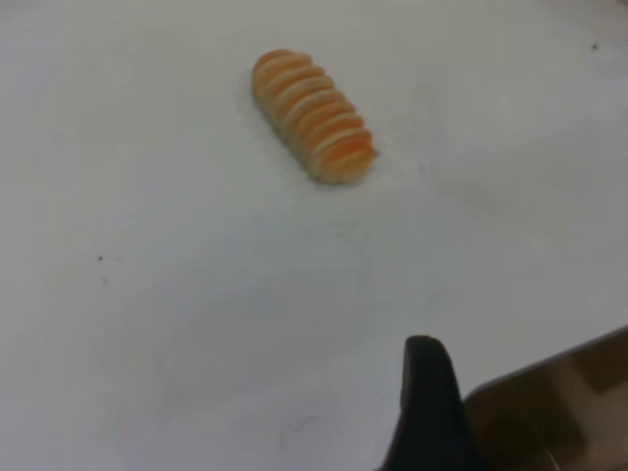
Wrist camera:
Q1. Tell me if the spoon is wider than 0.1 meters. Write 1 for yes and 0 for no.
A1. This photo doesn't show any spoon.

Q2. Can the camera see the bread right now? Write 1 for yes and 0 for no.
A2. 1

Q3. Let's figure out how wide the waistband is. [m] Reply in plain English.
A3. I can't spot any waistband.

